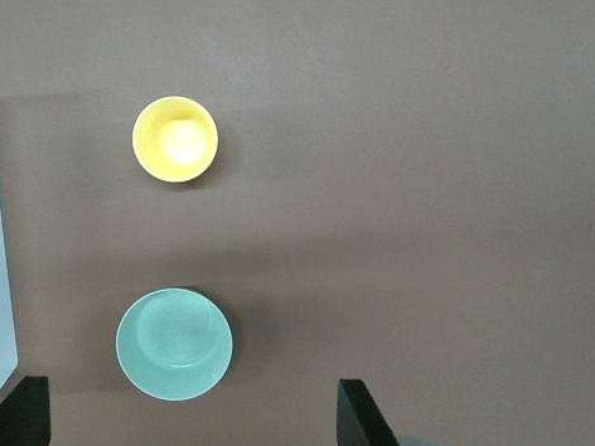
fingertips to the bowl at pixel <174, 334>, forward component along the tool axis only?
about 367 mm
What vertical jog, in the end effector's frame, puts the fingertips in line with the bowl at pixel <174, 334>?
down by 117 mm
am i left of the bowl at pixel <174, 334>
no
